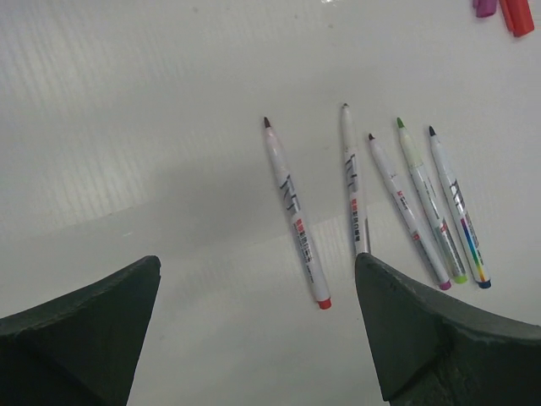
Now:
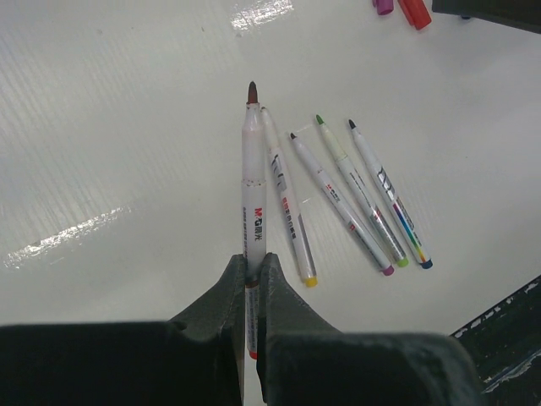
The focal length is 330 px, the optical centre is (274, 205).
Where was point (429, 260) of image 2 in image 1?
[489, 281]
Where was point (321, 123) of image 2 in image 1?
[401, 126]
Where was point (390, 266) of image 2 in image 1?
[448, 281]
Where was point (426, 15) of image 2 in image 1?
[529, 21]
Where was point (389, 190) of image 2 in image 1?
[459, 204]
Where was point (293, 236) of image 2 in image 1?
[357, 238]
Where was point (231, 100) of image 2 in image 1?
[314, 93]
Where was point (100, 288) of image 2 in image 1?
[164, 265]
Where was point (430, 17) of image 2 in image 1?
[533, 24]
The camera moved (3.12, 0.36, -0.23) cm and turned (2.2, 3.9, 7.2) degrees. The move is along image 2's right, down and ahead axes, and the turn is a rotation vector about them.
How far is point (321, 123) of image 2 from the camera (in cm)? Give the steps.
In image 1: (401, 126)
Lens distortion: small
Without the rotation = (401, 126) rotated by (-2.2, -3.9, -7.2) degrees = (365, 127)
Parallax in x = 365 - 321 = 44 px
Pixels from centre = 365 - 274 = 91 px
Depth = (focal length · move right - pixels from centre · move ahead) / parallax = (330 · 3.12 - 91 · (-0.23)) / 44 = (1029.6 - (-20.93)) / 44 = 1050.53 / 44 = 23.9 cm
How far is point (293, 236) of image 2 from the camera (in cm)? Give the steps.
In image 1: (357, 238)
Lens distortion: small
Without the rotation = (357, 238) rotated by (-2.2, -3.9, -7.2) degrees = (338, 241)
Parallax in x = 338 - 293 = 45 px
Pixels from centre = 338 - 274 = 64 px
Depth = (focal length · move right - pixels from centre · move ahead) / parallax = (330 · 3.12 - 64 · (-0.23)) / 45 = (1029.6 - (-14.72)) / 45 = 1044.32 / 45 = 23.2 cm
